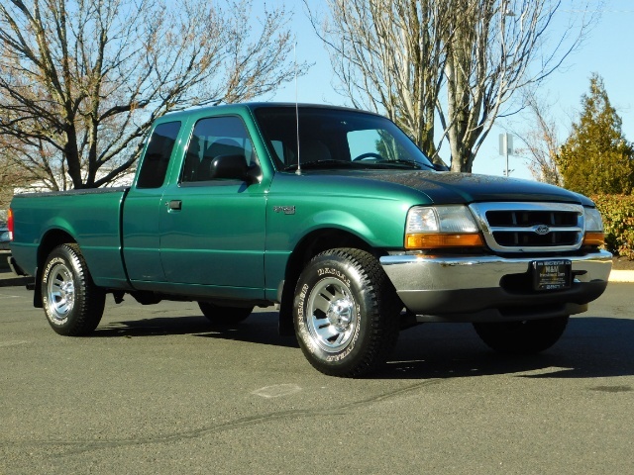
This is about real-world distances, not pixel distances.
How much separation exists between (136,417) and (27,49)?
54.6ft

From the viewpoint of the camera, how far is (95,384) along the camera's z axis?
6297 millimetres

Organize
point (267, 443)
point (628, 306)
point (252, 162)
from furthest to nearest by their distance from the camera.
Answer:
point (628, 306), point (252, 162), point (267, 443)

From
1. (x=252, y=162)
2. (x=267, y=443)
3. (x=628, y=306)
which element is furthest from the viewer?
(x=628, y=306)

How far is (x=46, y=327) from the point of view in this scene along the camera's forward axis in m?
9.73

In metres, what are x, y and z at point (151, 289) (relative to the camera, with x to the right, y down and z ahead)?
(-1.37, 0.43, 8.03)

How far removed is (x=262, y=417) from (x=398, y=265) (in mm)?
1349

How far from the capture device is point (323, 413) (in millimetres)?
5250

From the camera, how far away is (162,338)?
8680mm

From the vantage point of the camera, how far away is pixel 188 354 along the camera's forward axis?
7.60 metres

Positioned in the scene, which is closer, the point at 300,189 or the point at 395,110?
the point at 300,189

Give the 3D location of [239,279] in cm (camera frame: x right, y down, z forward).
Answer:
(-57, 31, 710)

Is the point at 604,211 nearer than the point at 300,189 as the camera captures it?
No

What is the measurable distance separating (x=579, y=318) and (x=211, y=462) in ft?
20.9

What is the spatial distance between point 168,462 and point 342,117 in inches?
164

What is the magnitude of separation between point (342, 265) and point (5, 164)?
3195cm

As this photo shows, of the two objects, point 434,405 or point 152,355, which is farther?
point 152,355

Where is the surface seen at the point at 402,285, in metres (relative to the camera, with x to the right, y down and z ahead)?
(0.52, 0.29, 5.95)

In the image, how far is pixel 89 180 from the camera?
2239 cm

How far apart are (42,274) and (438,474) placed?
608 cm

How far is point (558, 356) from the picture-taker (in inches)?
281

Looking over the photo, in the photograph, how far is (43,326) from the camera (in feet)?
32.3

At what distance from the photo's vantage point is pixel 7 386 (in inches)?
248
